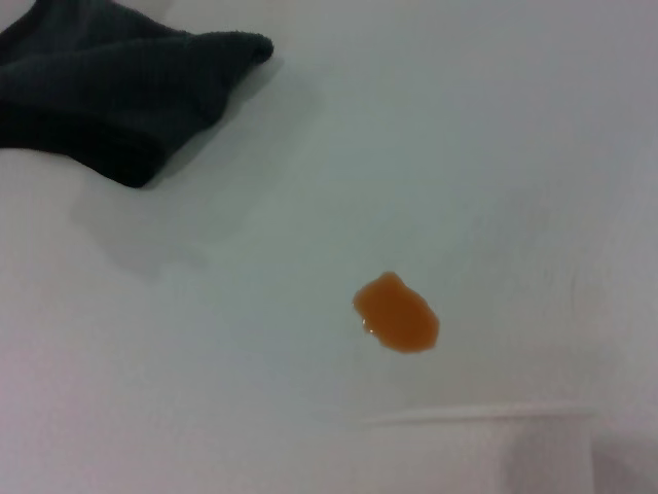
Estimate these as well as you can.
[request] How far is the spot at <234, 91> to the spot at <259, 140>?
[a] 52 millimetres
[b] 32 millimetres
[reply] [b] 32 millimetres
[request] Give me the direct distance from the spot at <81, 359> to the spot at <636, 47>.
[a] 286 millimetres
[b] 1272 millimetres
[c] 603 millimetres
[reply] [a] 286 millimetres
[request] From this vantage point, how far off is the spot at <636, 47>?
[a] 139 millimetres
[b] 65 millimetres
[c] 301 millimetres
[reply] [c] 301 millimetres
[request] Which is at less depth: the spot at <259, 140> or the spot at <46, 374>?
[a] the spot at <46, 374>
[b] the spot at <259, 140>
[reply] [a] the spot at <46, 374>
[request] checking depth order, the spot at <372, 475> or the spot at <234, 91> nearer the camera?
[a] the spot at <234, 91>
[b] the spot at <372, 475>
[reply] [b] the spot at <372, 475>
[request] I need the actual distance from the spot at <46, 374> to the spot at <585, 150>, not the on-screen one.
[a] 242 millimetres
[b] 113 millimetres
[reply] [a] 242 millimetres
[request] Give me the depth of the spot at <585, 150>.
[a] 276 millimetres
[b] 397 millimetres
[c] 571 millimetres
[d] 821 millimetres
[reply] [a] 276 millimetres
